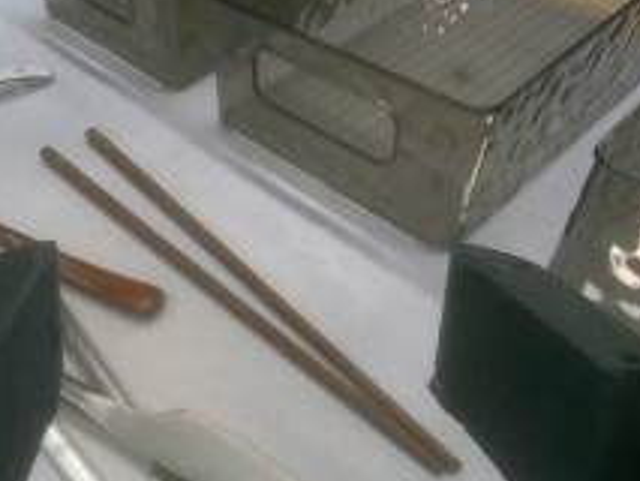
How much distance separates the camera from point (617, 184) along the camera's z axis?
0.234 meters

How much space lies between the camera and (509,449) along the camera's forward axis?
0.298 feet

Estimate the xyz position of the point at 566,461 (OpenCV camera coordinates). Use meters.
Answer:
(0.027, 0.025, 0.080)

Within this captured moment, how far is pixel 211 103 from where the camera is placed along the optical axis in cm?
37.8

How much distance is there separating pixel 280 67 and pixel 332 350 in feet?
0.474

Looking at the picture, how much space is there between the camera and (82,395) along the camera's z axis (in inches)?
9.12

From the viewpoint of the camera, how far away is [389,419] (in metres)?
0.244

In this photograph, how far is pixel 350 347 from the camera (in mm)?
267

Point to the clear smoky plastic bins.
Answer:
[485, 46]

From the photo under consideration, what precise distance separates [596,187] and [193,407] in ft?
0.525

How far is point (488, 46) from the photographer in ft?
1.411

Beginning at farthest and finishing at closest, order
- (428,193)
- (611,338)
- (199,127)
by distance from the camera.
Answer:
(199,127) → (428,193) → (611,338)

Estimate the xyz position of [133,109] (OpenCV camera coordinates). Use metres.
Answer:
(-0.109, -0.077, 0.371)

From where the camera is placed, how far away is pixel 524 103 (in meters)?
0.271

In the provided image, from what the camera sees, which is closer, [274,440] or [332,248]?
[274,440]

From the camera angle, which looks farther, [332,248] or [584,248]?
[332,248]

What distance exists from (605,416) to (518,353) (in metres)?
0.015

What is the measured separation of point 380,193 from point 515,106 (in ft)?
0.226
